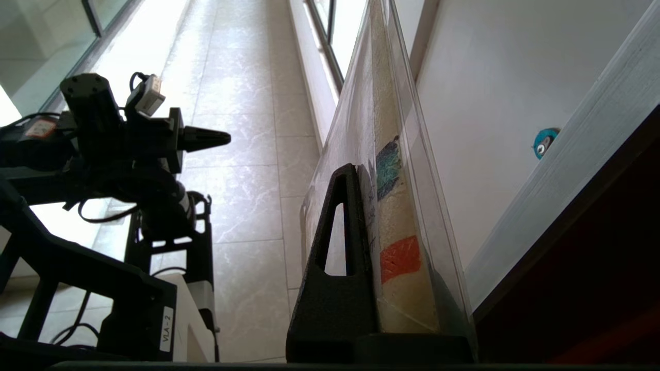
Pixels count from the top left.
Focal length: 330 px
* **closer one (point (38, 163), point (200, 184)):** point (38, 163)
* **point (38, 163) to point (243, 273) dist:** 124 cm
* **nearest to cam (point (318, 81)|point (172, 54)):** point (318, 81)
